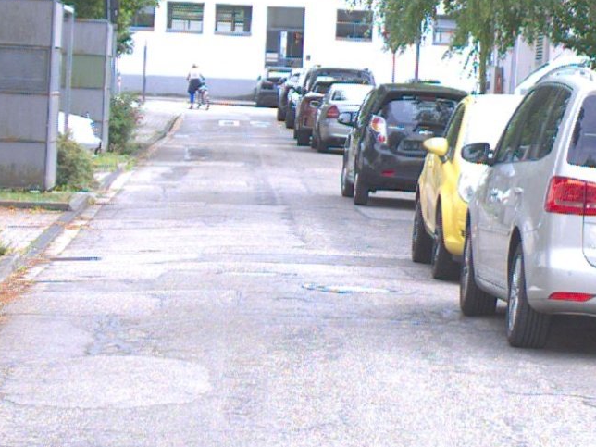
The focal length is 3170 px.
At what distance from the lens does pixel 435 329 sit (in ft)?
65.0

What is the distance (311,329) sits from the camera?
1919 centimetres

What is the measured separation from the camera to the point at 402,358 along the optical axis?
17.7 metres

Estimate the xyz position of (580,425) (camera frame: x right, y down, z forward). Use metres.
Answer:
(1.30, 0.92, 14.61)

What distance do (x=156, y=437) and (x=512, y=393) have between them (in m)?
3.03

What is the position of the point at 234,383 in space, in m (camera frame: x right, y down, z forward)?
(-0.31, 0.79, 15.75)

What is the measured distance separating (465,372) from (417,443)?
3.65 m

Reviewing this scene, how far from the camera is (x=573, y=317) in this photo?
18.0 meters

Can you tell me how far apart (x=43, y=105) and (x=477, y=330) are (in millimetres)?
17110

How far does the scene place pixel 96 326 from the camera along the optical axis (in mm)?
19602

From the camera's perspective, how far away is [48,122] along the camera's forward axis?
120ft

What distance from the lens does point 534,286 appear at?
18.6 m

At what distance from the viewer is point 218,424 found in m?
13.8

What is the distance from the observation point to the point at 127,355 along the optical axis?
691 inches

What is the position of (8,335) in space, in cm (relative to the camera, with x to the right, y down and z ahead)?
(-170, 65, 1866)
